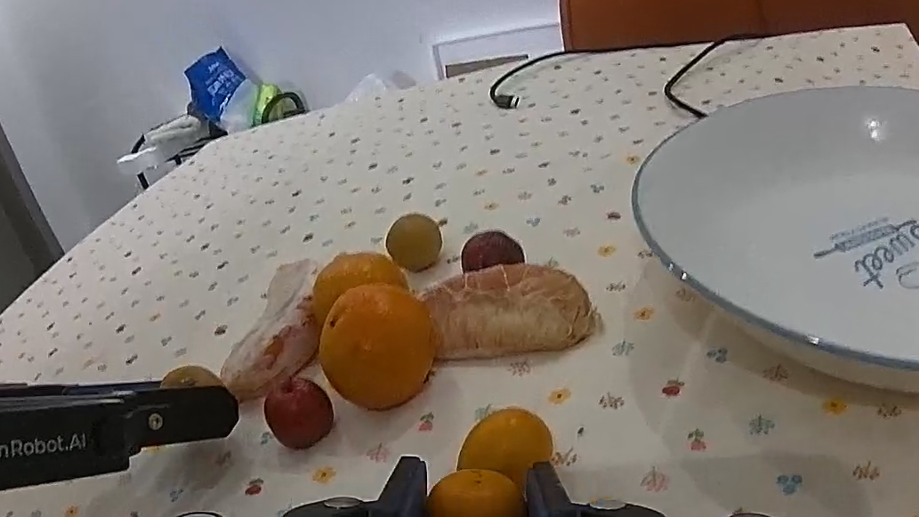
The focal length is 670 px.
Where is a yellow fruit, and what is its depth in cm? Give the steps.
Pixel: (508, 440)
Endpoints: (470, 431), (549, 460)
Size in pixels = sqrt((549 - 470)^2 + (460 - 431)^2) = 84 px
Physical size ≈ 2.3 cm
Depth = focal length * physical size / size in pixels = 670 * 2.3 / 84 = 18.3 cm
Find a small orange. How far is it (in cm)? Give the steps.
Pixel: (374, 340)
Endpoints: (376, 285), (376, 409)
Size in pixels = 409 - 285 = 124 px
Physical size ≈ 4.1 cm
Depth = focal length * physical size / size in pixels = 670 * 4.1 / 124 = 22.2 cm
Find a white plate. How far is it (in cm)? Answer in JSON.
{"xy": [904, 239], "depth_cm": 22.2}
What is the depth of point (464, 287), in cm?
24.5
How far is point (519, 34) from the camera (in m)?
1.643
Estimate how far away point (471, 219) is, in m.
0.327
